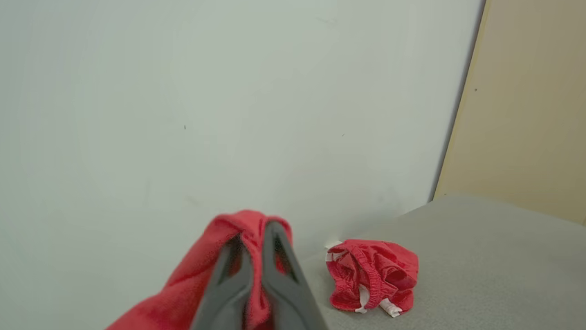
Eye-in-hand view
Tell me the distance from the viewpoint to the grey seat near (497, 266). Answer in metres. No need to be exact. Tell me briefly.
Estimated at 0.71 metres.
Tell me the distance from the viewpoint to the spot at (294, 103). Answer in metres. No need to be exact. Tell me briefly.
Estimated at 0.89 metres.
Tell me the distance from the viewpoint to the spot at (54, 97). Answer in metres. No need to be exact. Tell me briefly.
Estimated at 0.48 metres.
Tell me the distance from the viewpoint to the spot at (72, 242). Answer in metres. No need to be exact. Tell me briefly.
Estimated at 0.54 metres.
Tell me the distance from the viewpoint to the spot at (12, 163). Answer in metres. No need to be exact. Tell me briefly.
Estimated at 0.45 metres.
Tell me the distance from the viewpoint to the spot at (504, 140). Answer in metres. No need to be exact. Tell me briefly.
Estimated at 1.44 metres.
